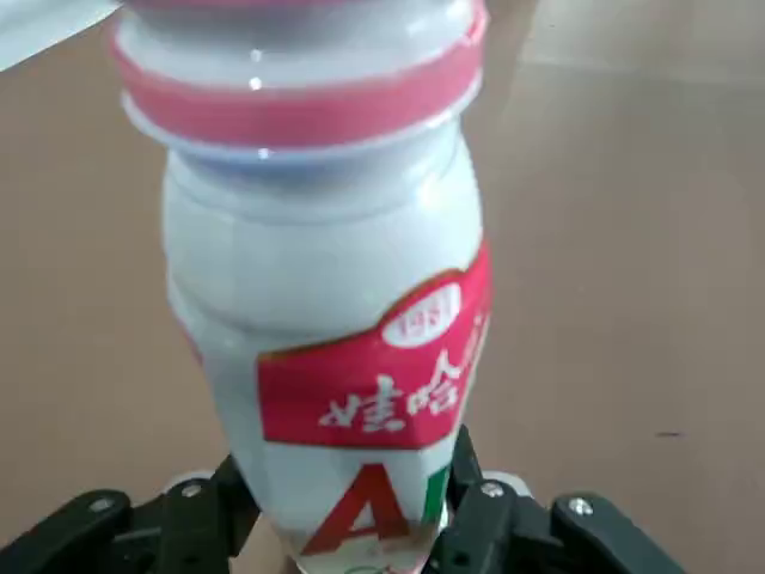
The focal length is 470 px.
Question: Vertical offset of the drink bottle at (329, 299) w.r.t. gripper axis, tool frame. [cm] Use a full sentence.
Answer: To line the gripper up with the drink bottle at (329, 299) in its own frame, it must move 6 cm up.

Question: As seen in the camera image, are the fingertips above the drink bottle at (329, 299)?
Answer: No.

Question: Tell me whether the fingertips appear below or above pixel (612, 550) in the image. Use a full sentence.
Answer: The fingertips appear above pixel (612, 550) in the image.

